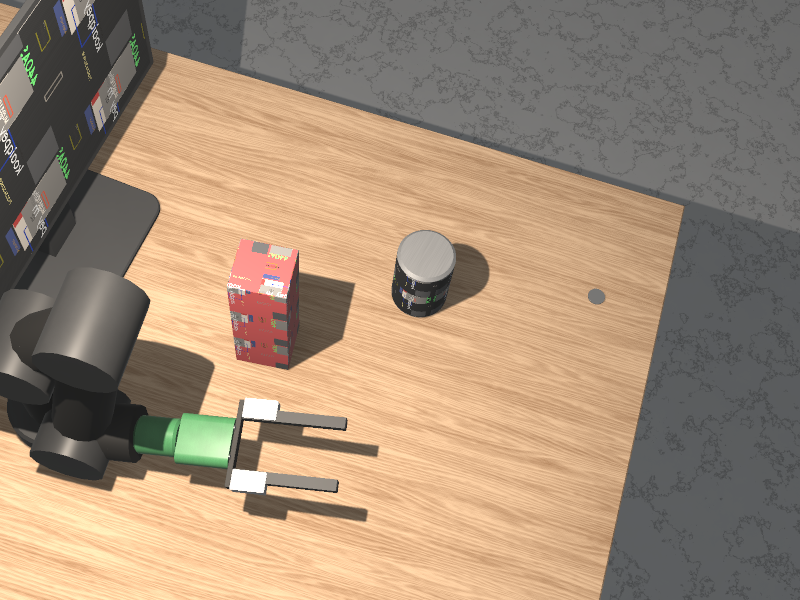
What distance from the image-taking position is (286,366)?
4.604 feet

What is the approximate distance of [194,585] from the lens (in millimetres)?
1287

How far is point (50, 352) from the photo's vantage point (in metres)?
1.048

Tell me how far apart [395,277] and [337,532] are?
32.6cm

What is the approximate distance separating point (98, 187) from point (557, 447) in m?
0.701

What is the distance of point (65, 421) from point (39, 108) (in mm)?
348

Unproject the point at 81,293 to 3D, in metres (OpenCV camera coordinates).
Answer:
(-0.308, -0.006, 1.074)

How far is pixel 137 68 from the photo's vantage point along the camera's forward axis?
1.454 meters

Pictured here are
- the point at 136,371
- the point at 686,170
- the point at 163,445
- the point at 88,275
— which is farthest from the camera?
the point at 686,170

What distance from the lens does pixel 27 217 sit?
51.25 inches

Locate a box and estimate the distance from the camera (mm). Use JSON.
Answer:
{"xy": [264, 303], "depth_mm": 1250}

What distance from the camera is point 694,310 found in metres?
2.526

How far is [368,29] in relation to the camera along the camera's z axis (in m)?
2.808

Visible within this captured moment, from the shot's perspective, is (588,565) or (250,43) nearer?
(588,565)

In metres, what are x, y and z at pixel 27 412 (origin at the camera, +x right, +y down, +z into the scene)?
(-0.445, 0.134, 1.326)

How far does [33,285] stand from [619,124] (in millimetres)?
1709

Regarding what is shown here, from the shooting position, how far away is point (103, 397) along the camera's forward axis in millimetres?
1171

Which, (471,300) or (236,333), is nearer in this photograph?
(236,333)
